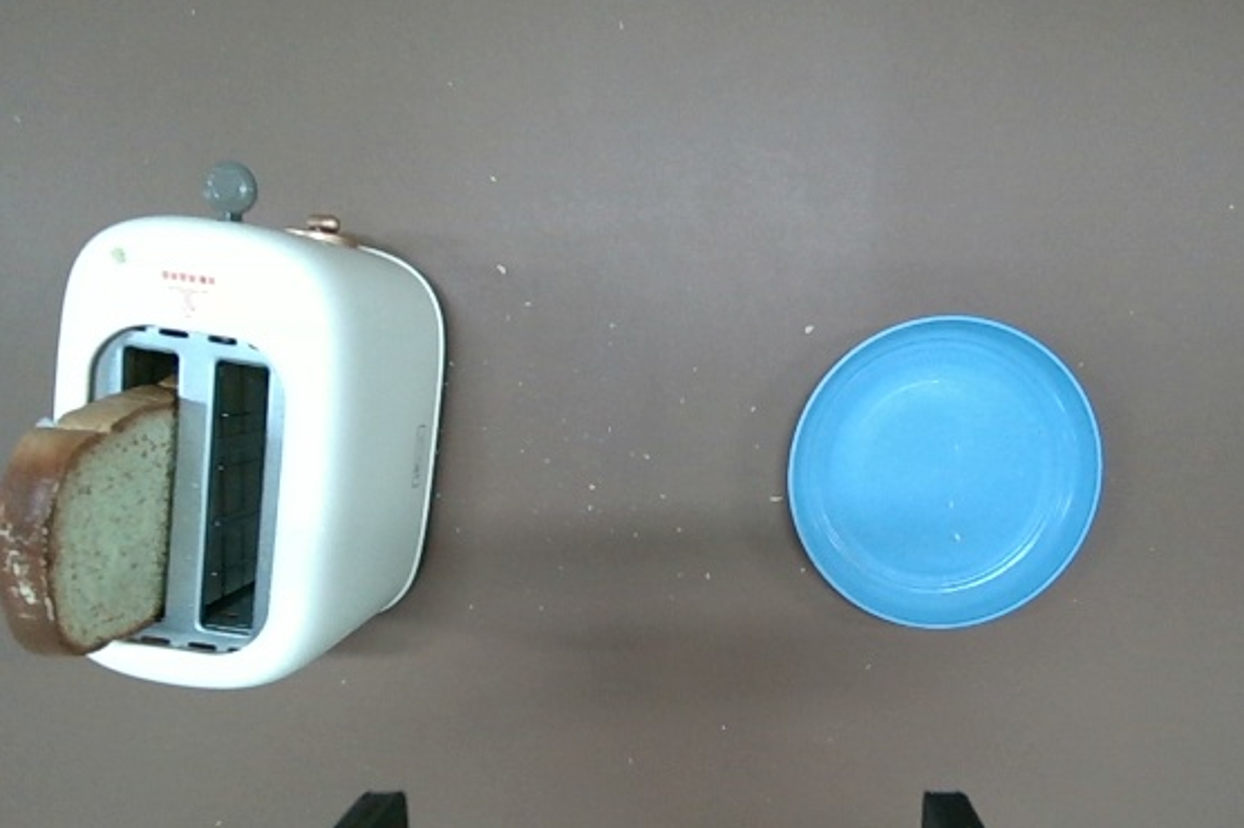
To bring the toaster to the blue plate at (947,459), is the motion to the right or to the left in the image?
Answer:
right
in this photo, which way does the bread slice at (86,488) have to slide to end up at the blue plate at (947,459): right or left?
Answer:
right
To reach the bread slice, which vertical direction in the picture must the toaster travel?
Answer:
down
